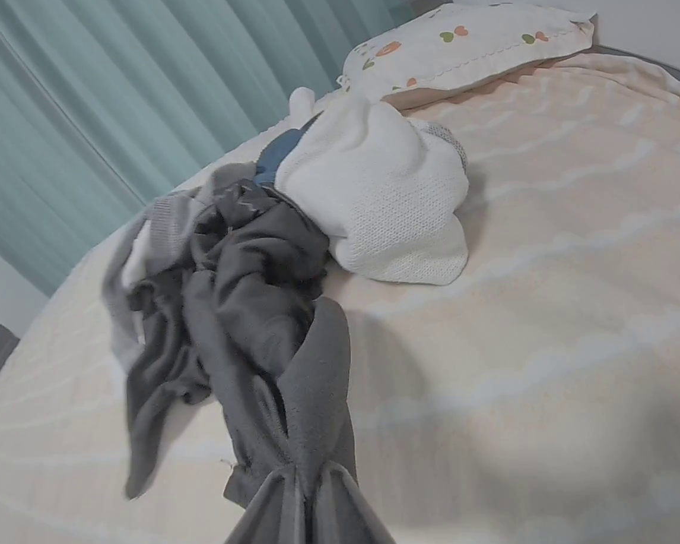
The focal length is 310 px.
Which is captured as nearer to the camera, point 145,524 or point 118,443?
point 145,524

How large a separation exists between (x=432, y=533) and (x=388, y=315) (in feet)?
0.451

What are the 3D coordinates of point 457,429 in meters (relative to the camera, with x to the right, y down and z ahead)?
(0.061, 0.077, 0.140)

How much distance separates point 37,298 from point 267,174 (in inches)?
118.95

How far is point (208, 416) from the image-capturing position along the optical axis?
21.3 centimetres

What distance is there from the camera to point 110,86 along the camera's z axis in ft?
3.709

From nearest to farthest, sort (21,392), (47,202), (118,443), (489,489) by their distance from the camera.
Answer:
(489,489), (118,443), (21,392), (47,202)

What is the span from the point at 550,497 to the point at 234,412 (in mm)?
152

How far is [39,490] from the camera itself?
221mm

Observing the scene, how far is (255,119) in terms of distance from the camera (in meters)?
1.337

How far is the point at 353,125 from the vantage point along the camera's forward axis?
0.236 metres

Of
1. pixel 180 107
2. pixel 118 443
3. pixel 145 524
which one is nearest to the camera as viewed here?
pixel 145 524

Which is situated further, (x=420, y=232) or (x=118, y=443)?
(x=118, y=443)

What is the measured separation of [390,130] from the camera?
0.751 ft

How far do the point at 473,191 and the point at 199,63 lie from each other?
55.95 inches

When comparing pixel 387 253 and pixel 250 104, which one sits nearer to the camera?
pixel 387 253

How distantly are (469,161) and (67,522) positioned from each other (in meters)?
0.560

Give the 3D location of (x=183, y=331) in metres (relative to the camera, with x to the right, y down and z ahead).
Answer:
(-0.143, 0.053, 0.257)

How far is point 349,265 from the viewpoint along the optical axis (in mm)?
225

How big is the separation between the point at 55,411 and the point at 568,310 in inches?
25.24

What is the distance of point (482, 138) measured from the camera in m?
0.330

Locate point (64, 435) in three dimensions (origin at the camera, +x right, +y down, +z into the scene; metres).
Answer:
(-0.368, 0.214, 0.278)

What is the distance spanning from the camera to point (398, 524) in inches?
4.57
